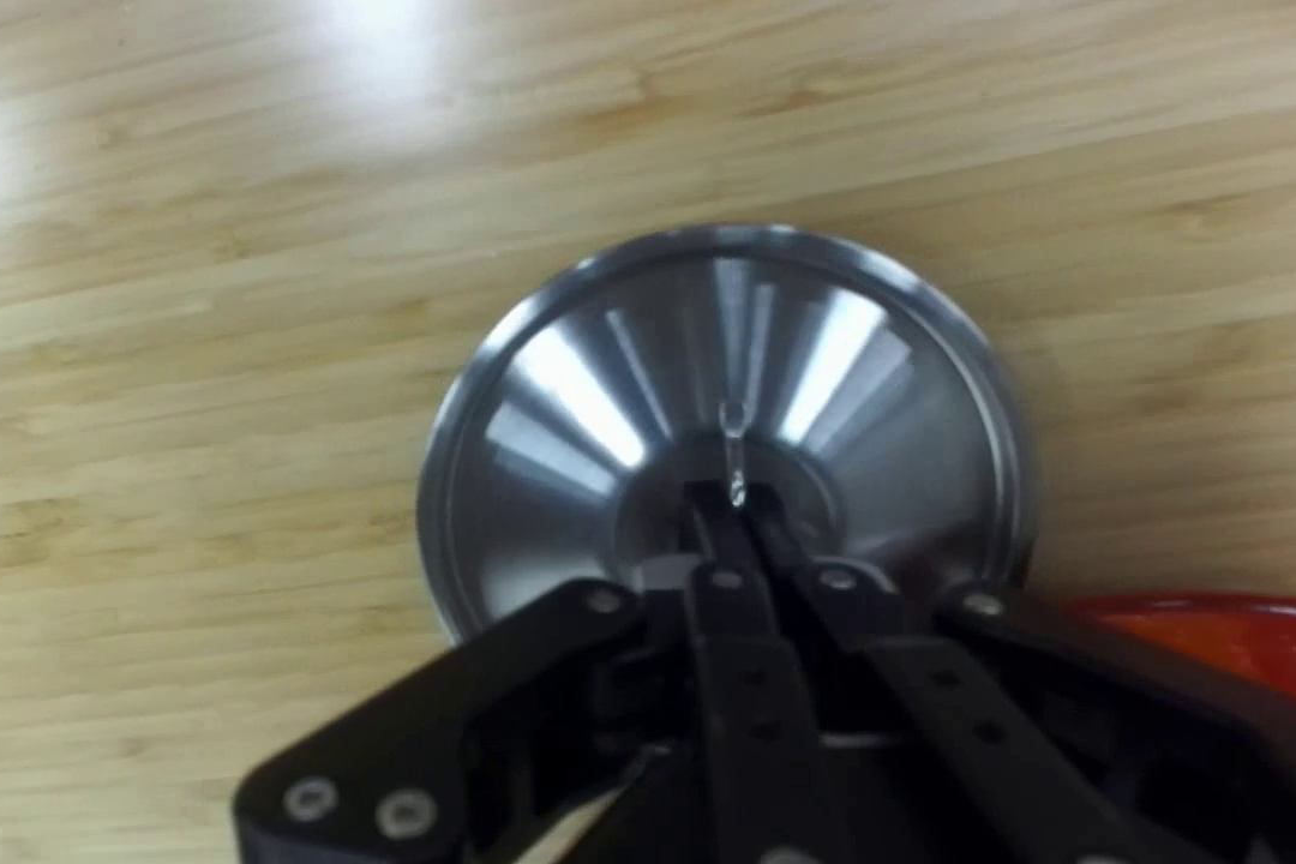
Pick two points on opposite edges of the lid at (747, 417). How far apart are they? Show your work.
Real size ≈ 11.5 cm
Edge pixels: (429, 448), (1007, 392)
Apparent size = √((1007 − 429)² + (448 − 392)²) = 581 px
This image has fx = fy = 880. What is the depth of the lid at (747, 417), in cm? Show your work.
Depth = focal length × real size / apparent size = 880 × 11.5 / 581 = 17.4 cm
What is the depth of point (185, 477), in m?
0.218
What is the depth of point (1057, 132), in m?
0.168
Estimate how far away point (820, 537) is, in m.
0.173
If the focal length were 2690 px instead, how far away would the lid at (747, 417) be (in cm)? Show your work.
Depth = focal length × real size / apparent size = 2690 × 11.5 / 581 = 53.2 cm
